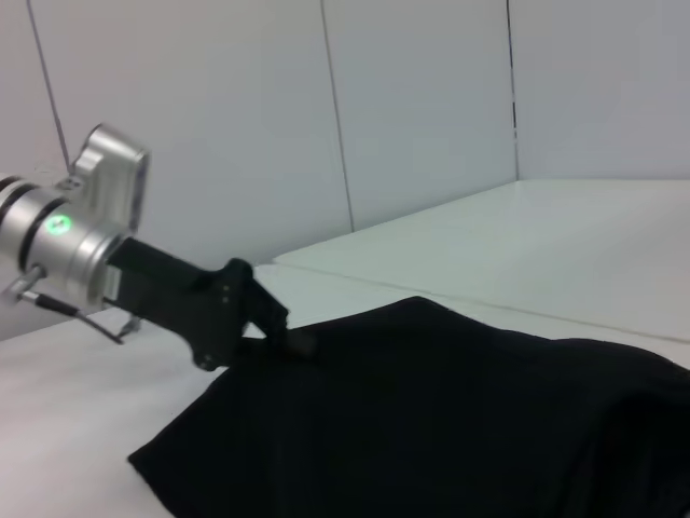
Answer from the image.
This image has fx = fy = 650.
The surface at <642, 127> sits 105 cm from the camera.
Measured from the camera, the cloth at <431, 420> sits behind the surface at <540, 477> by 6 cm.
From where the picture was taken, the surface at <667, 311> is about 53 cm away.
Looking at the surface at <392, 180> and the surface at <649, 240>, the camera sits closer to the surface at <649, 240>.
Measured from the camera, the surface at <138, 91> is 78 cm away.
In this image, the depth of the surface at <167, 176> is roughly 82 cm.
